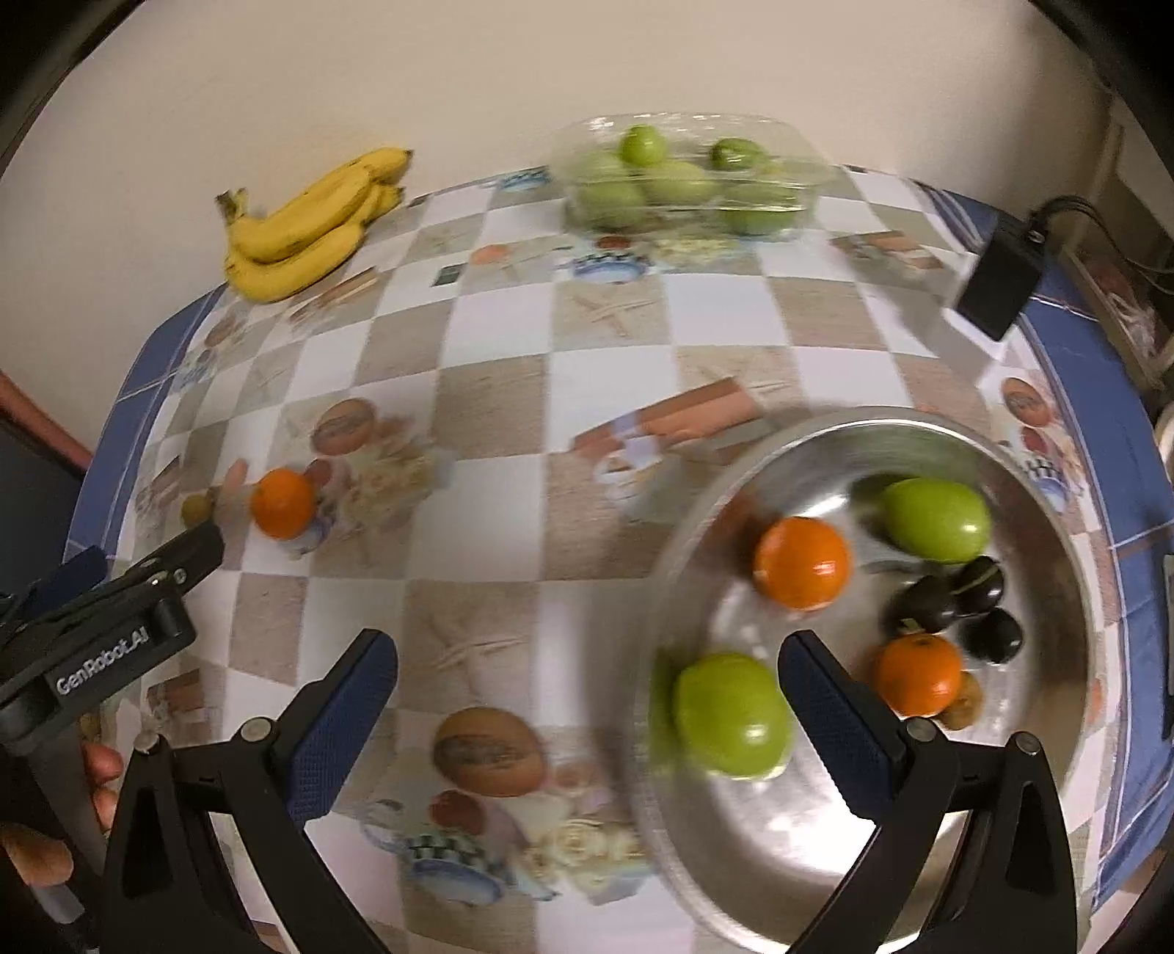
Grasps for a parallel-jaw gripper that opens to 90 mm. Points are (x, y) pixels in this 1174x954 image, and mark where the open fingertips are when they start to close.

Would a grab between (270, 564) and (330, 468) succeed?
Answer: Yes

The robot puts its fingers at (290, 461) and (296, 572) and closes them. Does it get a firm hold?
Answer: Yes

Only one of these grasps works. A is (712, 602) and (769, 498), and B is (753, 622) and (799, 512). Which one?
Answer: B

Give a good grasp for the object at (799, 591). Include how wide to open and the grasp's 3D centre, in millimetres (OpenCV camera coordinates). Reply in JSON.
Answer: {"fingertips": [[724, 573], [856, 566]], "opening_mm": 59, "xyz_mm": [84, 26, 167]}

